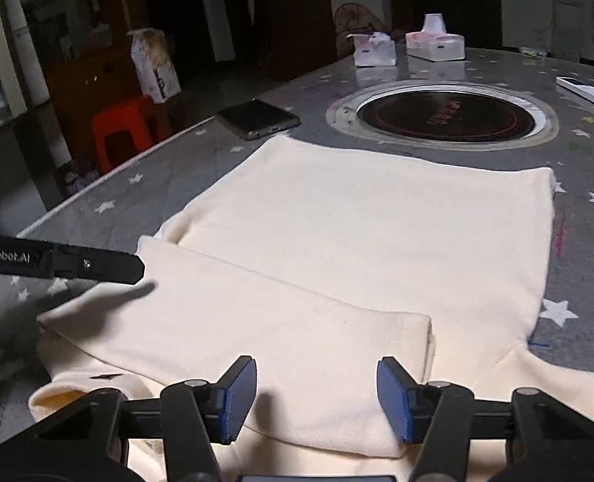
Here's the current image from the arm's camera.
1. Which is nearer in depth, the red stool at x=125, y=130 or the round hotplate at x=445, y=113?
the round hotplate
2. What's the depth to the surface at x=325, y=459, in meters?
0.15 m
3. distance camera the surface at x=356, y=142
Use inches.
17 in
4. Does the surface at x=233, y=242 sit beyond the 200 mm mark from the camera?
yes
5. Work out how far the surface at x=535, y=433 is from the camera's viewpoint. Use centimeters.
6 cm
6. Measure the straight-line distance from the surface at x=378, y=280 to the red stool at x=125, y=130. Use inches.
78 in
